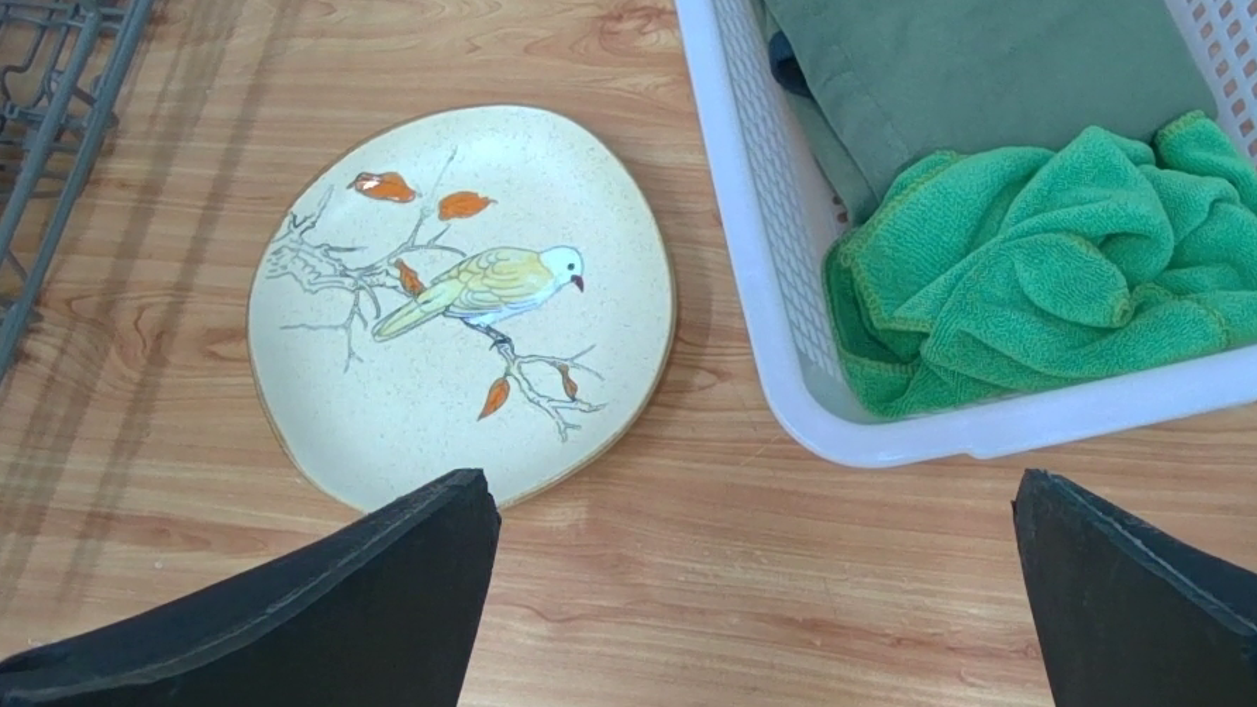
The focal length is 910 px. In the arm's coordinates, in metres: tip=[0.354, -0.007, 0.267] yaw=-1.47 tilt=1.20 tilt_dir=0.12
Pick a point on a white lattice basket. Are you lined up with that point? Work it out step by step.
White lattice basket: pixel (1139, 403)
Where the gripper would land if lowered straight down: (802, 613)
Error right in the picture ≈ 0.112 m
Error up in the picture ≈ 0.056 m
Picture right, in the arm's axes = (cos(yaw), sin(yaw)) = (cos(-1.47), sin(-1.47)) = (0.101, -0.995)
Picture up, in the arm's axes = (-sin(yaw), cos(yaw)) = (0.995, 0.101)
Move = error right × picture right + error up × picture up = 0.112 × (0.101, -0.995) + 0.056 × (0.995, 0.101) = (0.067, -0.106) m
New position = tip + move = (0.354, -0.007) + (0.067, -0.106) = (0.421, -0.113) m
Length of the move = √(0.067² + (-0.106)²) = 0.125 m
Lined up (within 0.02 m)? 0.125 ≥ 0.02, so no
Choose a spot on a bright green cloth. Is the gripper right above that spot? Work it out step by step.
Bright green cloth: pixel (1085, 266)
Where the gripper would land if lowered straight down: (802, 613)
Error right in the picture ≈ 0.103 m
Error up in the picture ≈ 0.108 m
Picture right, in the arm's axes = (cos(yaw), sin(yaw)) = (cos(-1.47), sin(-1.47)) = (0.101, -0.995)
Picture up, in the arm's axes = (-sin(yaw), cos(yaw)) = (0.995, 0.101)
Move = error right × picture right + error up × picture up = 0.103 × (0.101, -0.995) + 0.108 × (0.995, 0.101) = (0.118, -0.092) m
New position = tip + move = (0.354, -0.007) + (0.118, -0.092) = (0.472, -0.099) m
Length of the move = √(0.118² + (-0.092)²) = 0.150 m
Lined up (within 0.02 m)? 0.150 ≥ 0.02, so no
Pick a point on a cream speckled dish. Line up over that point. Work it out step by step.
Cream speckled dish: pixel (465, 303)
Where the gripper would land if lowered straight down: (802, 613)
Error right in the picture ≈ -0.155 m
Error up in the picture ≈ 0.143 m
Picture right, in the arm's axes = (cos(yaw), sin(yaw)) = (cos(-1.47), sin(-1.47)) = (0.101, -0.995)
Picture up, in the arm's axes = (-sin(yaw), cos(yaw)) = (0.995, 0.101)
Move = error right × picture right + error up × picture up = -0.155 × (0.101, -0.995) + 0.143 × (0.995, 0.101) = (0.127, 0.169) m
New position = tip + move = (0.354, -0.007) + (0.127, 0.169) = (0.481, 0.162) m
Length of the move = √(0.127² + 0.169²) = 0.211 m
Lined up already (within 0.02 m)? 0.211 ≥ 0.02, so no
